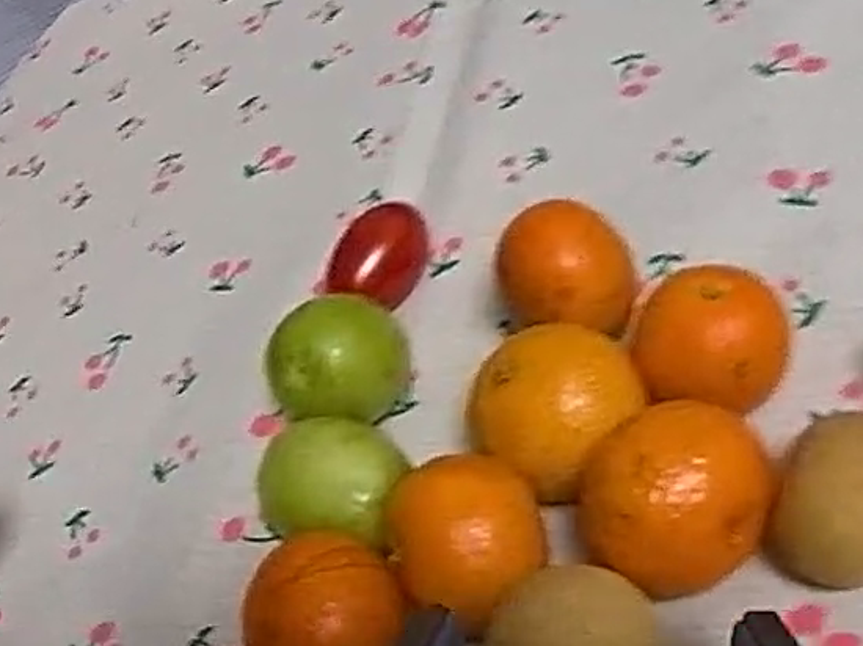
For someone behind the camera facing the same way, is the orange at pixel (680,485) on their right-hand side?
Yes

In the camera image, which one lacks the other on its left side: the orange at pixel (680,485) or the green fruit at pixel (339,358)?
The green fruit

